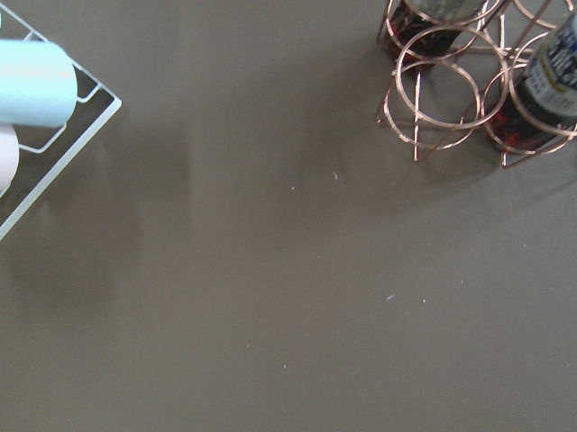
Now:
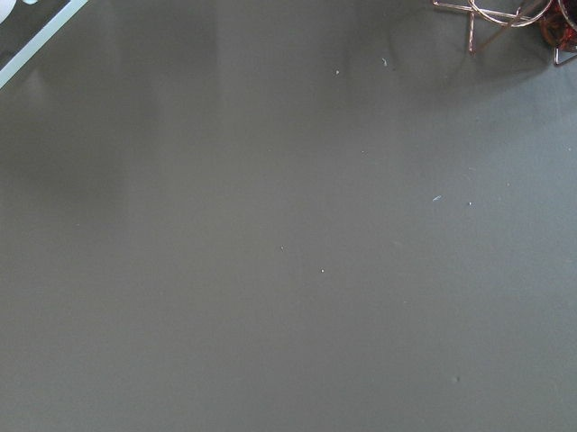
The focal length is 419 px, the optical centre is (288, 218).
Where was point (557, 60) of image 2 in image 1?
[505, 163]
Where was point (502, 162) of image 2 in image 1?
[454, 262]
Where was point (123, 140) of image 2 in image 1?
[112, 258]
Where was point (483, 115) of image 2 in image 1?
[432, 218]
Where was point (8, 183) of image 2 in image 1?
[23, 296]
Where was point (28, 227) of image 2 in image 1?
[37, 333]
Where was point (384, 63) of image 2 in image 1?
[335, 177]
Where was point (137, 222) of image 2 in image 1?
[123, 328]
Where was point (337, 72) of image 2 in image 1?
[293, 188]
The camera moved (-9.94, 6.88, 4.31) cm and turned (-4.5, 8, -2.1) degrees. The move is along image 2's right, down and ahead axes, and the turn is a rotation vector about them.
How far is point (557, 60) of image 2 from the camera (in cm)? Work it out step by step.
In image 1: (505, 163)
Lens distortion: small
Without the rotation = (505, 163) rotated by (4.5, -8, 2.1) degrees = (440, 140)
Shift in x = 440 - 557 = -117 px
Pixels from centre = 440 - 288 = 152 px
Depth = (focal length * move right - pixels from centre * move ahead) / shift = (419 * (-9.94) - 152 * 4.31) / (-117) = (-4164.86 - 655.12) / (-117) = -4819.98 / (-117) = 41.2 cm
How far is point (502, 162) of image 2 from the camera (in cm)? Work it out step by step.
In image 1: (454, 262)
Lens distortion: small
Without the rotation = (454, 262) rotated by (4.5, -8, 2.1) degrees = (388, 232)
Shift in x = 388 - 502 = -114 px
Pixels from centre = 388 - 288 = 100 px
Depth = (focal length * move right - pixels from centre * move ahead) / shift = (419 * (-9.94) - 100 * 4.31) / (-114) = (-4164.86 - 431) / (-114) = -4595.86 / (-114) = 40.3 cm
